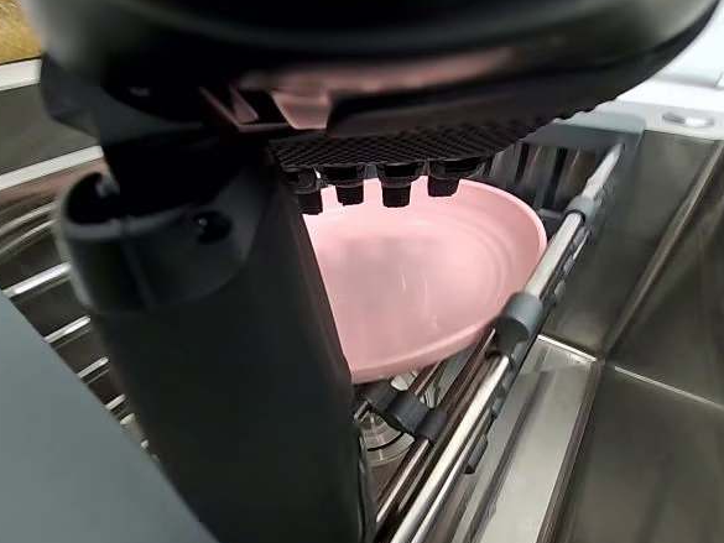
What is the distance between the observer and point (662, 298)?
0.278 metres

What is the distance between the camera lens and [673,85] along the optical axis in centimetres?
33.4

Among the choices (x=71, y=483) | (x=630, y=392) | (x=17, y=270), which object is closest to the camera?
(x=71, y=483)

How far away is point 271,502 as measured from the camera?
7.2 cm

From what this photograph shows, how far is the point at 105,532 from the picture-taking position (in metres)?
0.078

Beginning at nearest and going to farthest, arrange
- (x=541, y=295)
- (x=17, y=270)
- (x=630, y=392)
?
(x=541, y=295) < (x=17, y=270) < (x=630, y=392)

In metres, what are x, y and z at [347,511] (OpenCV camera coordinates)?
(-0.003, 0.052, 0.082)

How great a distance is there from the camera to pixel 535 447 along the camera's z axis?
0.286 metres

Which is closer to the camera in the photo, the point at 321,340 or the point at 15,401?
the point at 321,340

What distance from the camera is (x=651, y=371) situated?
0.309 meters

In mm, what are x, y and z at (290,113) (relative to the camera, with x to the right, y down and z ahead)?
(-11, -23, 55)

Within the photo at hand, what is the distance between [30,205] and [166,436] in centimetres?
25.4

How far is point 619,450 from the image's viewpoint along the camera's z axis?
27.4cm

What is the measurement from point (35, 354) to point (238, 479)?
0.297 feet

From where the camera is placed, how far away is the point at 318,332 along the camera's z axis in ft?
0.222

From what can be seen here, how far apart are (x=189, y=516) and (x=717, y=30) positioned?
47.6 cm

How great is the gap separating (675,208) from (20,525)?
343mm

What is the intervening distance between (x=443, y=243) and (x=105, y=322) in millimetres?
191

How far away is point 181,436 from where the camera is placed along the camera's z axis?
0.061 m

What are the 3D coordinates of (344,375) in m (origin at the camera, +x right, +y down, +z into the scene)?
(-0.004, 0.022, 0.078)

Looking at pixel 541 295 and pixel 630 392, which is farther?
pixel 630 392

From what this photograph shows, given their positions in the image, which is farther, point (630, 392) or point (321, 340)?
point (630, 392)
